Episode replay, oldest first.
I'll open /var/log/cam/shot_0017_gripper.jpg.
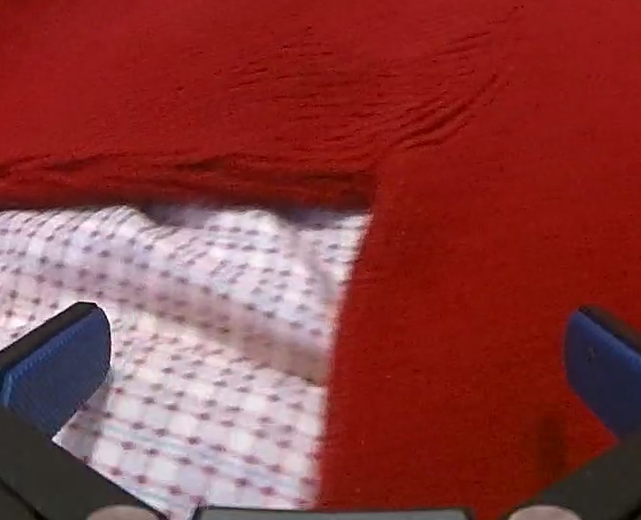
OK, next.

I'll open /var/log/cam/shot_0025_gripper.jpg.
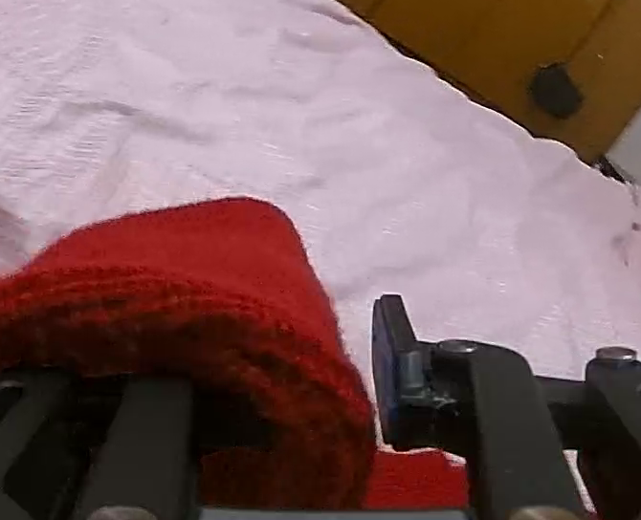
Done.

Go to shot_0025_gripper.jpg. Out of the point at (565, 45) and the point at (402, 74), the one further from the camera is the point at (565, 45).
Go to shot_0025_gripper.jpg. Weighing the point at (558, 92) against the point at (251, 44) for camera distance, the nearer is the point at (251, 44).
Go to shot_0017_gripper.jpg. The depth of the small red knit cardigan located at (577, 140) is 24.8 centimetres.
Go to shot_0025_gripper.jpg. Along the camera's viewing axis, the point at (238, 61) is 77.4 centimetres out.
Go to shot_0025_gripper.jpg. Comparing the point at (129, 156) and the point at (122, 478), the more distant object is the point at (129, 156).
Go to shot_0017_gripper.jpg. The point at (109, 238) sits 21.0 centimetres from the camera.
